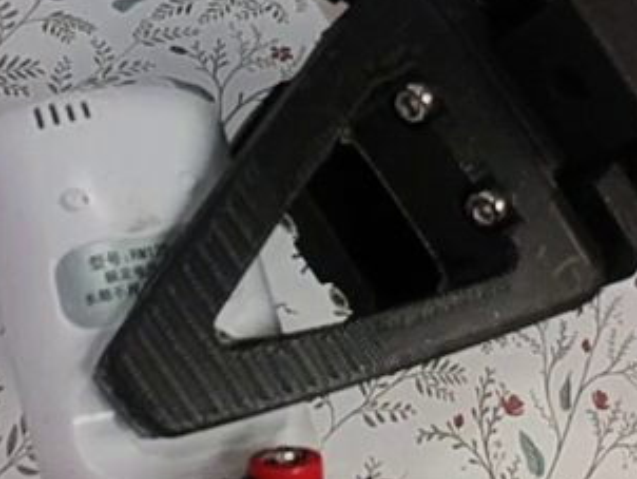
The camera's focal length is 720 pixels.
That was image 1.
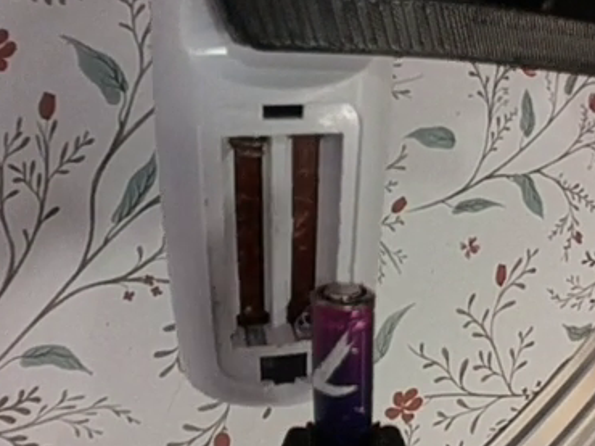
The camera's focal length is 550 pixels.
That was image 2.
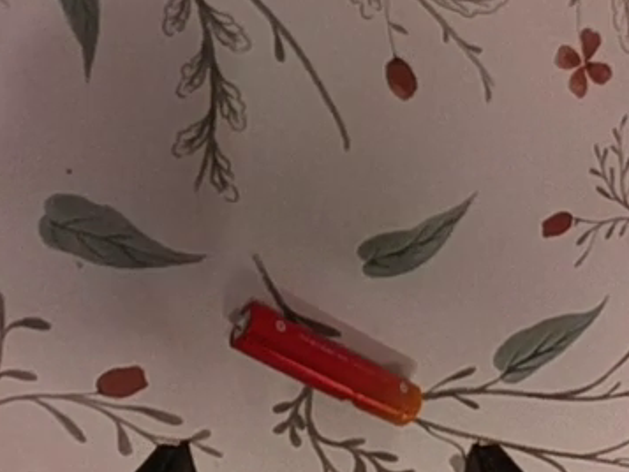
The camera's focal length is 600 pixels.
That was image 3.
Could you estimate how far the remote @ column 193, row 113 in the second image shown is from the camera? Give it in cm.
8.9
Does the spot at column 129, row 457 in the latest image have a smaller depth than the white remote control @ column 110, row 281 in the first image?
No
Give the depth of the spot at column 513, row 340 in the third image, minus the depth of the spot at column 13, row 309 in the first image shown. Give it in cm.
3.2
